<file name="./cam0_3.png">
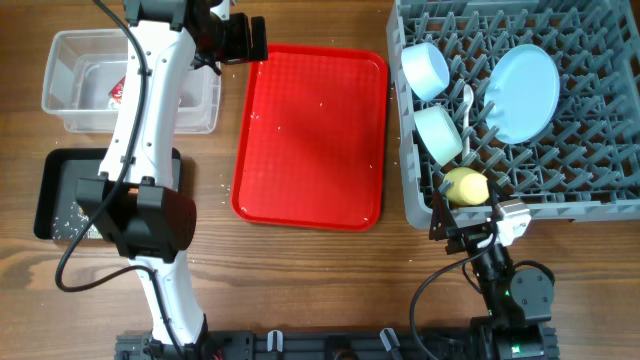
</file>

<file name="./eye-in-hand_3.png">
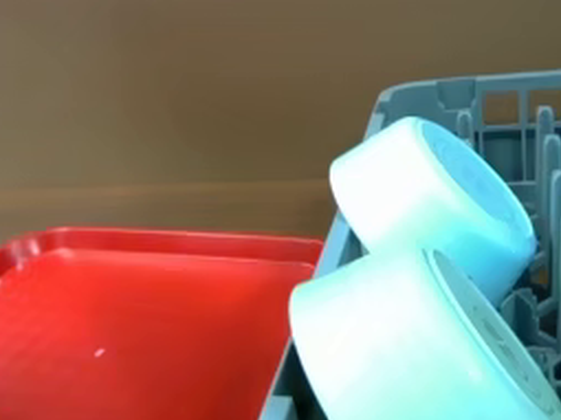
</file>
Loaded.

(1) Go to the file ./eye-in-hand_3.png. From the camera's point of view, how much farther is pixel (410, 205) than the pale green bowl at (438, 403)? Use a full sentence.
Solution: Along the optical axis, pixel (410, 205) is offset behind the pale green bowl at (438, 403) by 145 millimetres.
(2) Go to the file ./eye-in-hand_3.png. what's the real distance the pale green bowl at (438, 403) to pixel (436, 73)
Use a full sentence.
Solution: Measured point to point, the pale green bowl at (438, 403) and pixel (436, 73) are 437 millimetres apart.
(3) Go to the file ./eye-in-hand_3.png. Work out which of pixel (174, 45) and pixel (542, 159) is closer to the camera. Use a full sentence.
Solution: Measured from the camera, the closer of pixel (174, 45) and pixel (542, 159) is pixel (542, 159).
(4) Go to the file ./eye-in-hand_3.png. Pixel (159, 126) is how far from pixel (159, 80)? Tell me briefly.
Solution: The distance separating pixel (159, 80) and pixel (159, 126) is roughly 46 millimetres.
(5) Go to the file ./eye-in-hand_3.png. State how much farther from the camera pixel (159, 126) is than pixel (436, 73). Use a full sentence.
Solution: Along the depth axis, pixel (159, 126) lies beyond pixel (436, 73) by 96 millimetres.
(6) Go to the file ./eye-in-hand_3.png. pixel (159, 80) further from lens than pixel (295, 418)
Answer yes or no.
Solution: yes
